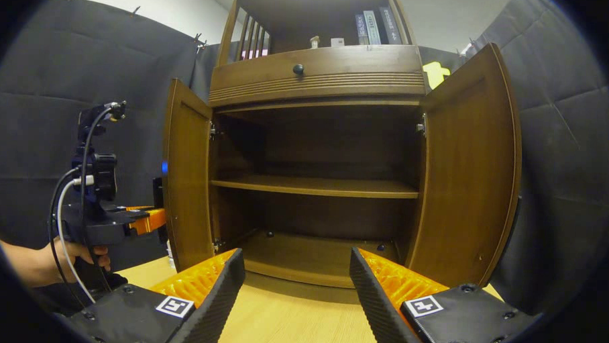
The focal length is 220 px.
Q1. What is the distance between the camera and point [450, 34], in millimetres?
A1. Maybe 1071 mm.

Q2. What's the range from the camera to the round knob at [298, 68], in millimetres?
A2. 453 mm or so.

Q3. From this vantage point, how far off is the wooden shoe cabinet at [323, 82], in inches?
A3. Around 17.9 in.

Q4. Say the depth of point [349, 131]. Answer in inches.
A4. Somewhere near 30.3 in.

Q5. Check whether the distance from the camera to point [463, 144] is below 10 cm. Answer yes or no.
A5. no

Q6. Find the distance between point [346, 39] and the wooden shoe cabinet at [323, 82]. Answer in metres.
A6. Just about 0.481 m.

